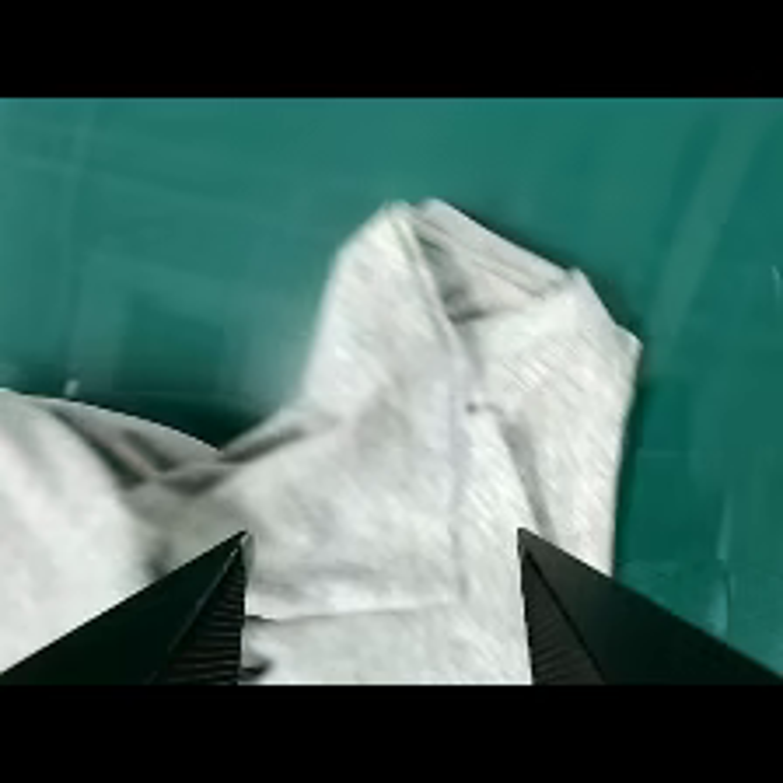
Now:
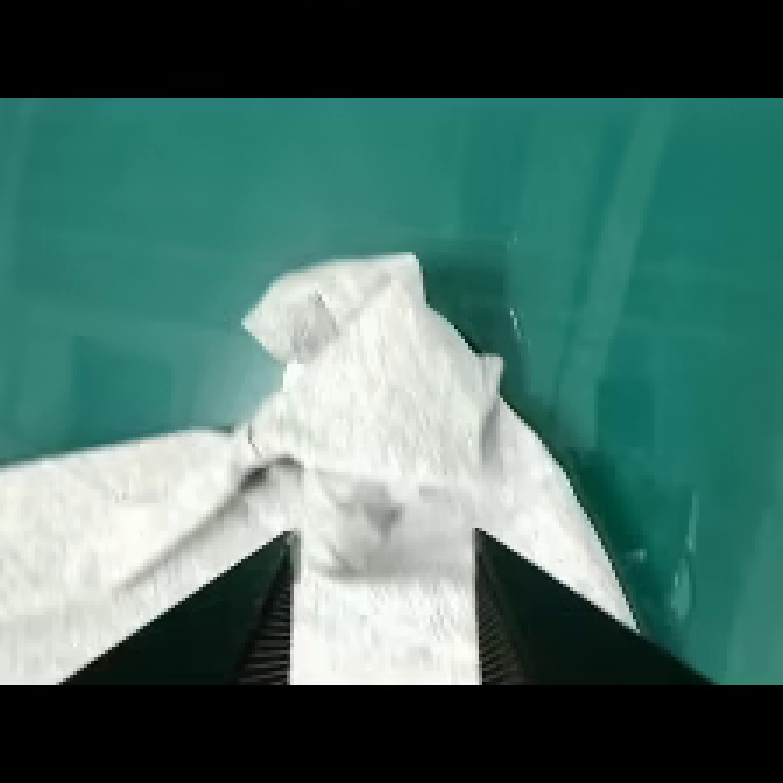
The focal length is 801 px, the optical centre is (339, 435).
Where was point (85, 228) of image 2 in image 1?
[268, 127]
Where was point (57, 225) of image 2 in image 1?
[236, 122]
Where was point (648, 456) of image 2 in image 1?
out of view
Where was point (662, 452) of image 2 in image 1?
out of view
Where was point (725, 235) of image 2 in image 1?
out of view
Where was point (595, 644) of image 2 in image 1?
on the gripper
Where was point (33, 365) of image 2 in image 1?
[194, 277]
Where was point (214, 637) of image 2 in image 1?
on the gripper
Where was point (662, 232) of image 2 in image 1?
out of view
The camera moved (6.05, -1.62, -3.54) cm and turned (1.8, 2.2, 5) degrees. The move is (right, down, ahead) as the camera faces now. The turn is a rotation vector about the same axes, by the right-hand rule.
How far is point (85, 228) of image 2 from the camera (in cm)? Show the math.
In image 1: (268, 127)
Lens distortion: small
Without the rotation = (268, 127) rotated by (-1.8, -2.2, -5) degrees = (213, 163)
Parallax in x = 213 - 85 = 128 px
Pixels from centre = 213 - 339 = -126 px
Depth = (focal length * move right - pixels from centre * move ahead) / parallax = (801 * 6.05 - (-126) * (-3.54)) / 128 = (4846.05 - 446.04) / 128 = 4400.01 / 128 = 34.4 cm
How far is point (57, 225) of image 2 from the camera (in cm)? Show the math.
In image 1: (236, 122)
Lens distortion: small
Without the rotation = (236, 122) rotated by (-1.8, -2.2, -5) degrees = (180, 160)
Parallax in x = 180 - 57 = 123 px
Pixels from centre = 180 - 339 = -159 px
Depth = (focal length * move right - pixels from centre * move ahead) / parallax = (801 * 6.05 - (-159) * (-3.54)) / 123 = (4846.05 - 562.86) / 123 = 4283.19 / 123 = 34.8 cm
